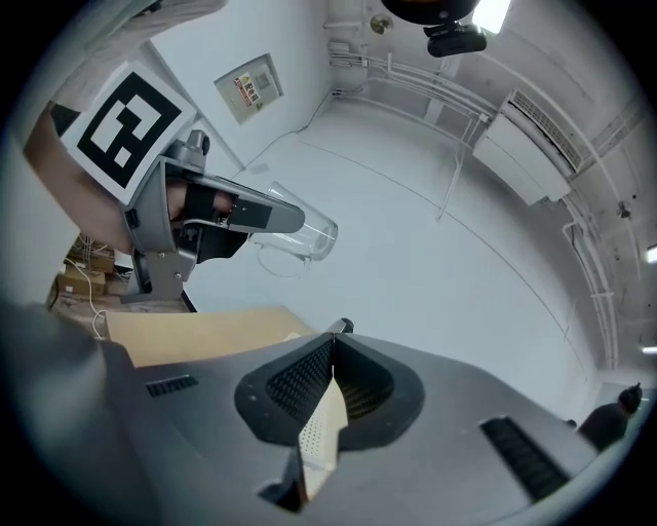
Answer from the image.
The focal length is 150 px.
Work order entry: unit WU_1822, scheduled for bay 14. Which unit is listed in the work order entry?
The unit listed is WU_1822.
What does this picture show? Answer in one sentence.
A fisheye view from a gripper shows a second hand-held gripper holding a clear container in a white-walled room.
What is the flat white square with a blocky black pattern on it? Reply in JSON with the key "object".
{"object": "fiducial marker"}
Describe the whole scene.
The view is through a fisheye lens, with a grey gripper across the bottom holding a pale piece dotted with small holes. On the left, an arm wears another grey gripper device that has a clear container at its tip. Behind them is a white room with pipes along the wall, a white air-conditioning unit up high, and a person in dark clothes at the lower right.
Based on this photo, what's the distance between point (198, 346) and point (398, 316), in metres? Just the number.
1.042
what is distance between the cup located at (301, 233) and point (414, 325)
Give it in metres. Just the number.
1.069
